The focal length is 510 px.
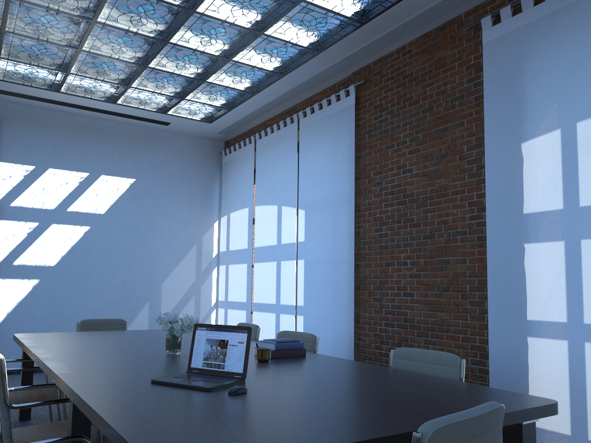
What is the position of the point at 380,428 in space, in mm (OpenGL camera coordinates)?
(293, -648, -1773)

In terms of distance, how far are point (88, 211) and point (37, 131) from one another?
55.1 inches

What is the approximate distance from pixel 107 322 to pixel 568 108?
5.02 metres

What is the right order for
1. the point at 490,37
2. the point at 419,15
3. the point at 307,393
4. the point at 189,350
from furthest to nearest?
the point at 419,15
the point at 490,37
the point at 189,350
the point at 307,393

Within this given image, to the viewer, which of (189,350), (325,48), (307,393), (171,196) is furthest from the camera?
(171,196)

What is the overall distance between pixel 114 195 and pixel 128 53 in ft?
9.61

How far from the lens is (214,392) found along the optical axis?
2.35 m

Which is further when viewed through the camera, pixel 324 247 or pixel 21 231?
pixel 21 231

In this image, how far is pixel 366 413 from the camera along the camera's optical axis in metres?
1.98

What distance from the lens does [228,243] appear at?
8.90 meters

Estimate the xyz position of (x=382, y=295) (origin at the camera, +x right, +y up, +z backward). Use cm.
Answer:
(97, -60, -570)

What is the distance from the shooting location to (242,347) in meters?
2.65

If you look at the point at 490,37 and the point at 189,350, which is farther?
the point at 490,37

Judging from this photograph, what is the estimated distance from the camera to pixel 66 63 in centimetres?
630

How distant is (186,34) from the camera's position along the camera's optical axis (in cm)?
554

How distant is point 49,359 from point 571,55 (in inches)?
173

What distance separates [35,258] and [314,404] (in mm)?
6796

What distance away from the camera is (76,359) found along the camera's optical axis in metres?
3.33

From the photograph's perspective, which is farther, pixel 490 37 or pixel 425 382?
pixel 490 37

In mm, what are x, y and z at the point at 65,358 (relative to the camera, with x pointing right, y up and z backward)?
(-1517, -770, -3374)

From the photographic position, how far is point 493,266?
14.6 ft

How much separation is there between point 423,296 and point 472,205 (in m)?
1.05

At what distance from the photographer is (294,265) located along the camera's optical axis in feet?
23.3
